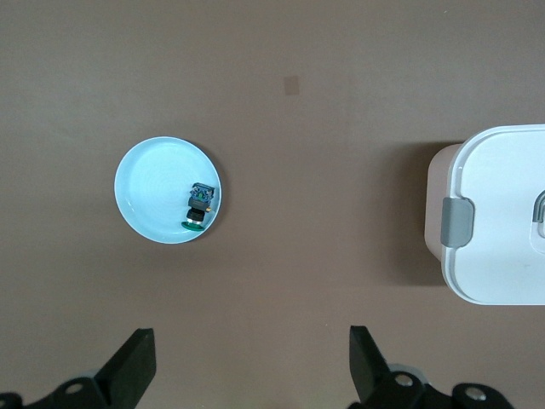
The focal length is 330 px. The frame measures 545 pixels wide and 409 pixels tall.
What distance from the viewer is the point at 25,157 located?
0.580m

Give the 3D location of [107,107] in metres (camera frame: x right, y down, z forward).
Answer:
(-0.286, -0.171, 0.559)

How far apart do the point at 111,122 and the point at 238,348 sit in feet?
1.548

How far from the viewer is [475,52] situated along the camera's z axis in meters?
0.525

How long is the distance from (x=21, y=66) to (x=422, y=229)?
29.20 inches

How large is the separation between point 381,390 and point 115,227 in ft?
1.949

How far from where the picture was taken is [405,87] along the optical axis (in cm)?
53.8

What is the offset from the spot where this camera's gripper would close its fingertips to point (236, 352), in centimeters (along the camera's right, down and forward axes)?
(-6.5, 21.6, 47.2)

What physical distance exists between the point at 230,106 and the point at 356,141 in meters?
0.220

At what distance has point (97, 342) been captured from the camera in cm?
64.2

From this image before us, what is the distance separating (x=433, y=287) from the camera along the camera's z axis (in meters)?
0.599

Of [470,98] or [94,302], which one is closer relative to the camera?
[470,98]

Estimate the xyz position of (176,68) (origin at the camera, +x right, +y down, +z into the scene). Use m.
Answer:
(-0.163, -0.231, 0.544)

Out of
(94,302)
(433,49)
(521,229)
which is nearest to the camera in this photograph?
(521,229)

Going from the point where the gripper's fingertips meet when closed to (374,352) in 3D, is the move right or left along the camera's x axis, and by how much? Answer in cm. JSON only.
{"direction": "right", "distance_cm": 4.7}

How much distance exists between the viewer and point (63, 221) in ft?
1.966

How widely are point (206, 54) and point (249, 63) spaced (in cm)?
7.3

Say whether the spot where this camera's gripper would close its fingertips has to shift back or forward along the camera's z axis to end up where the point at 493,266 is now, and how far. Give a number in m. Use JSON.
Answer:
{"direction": "forward", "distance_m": 0.262}

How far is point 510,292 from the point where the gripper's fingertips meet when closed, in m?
0.422

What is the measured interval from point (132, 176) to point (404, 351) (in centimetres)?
59.8

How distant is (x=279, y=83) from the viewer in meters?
0.543

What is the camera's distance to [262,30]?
0.529m

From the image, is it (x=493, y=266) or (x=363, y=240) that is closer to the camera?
(x=493, y=266)

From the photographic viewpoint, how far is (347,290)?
605 mm

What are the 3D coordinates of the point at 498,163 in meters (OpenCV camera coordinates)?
(0.275, -0.056, 0.403)

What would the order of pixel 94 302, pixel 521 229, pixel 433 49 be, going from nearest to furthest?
1. pixel 521 229
2. pixel 433 49
3. pixel 94 302

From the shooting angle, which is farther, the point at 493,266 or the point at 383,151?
the point at 383,151
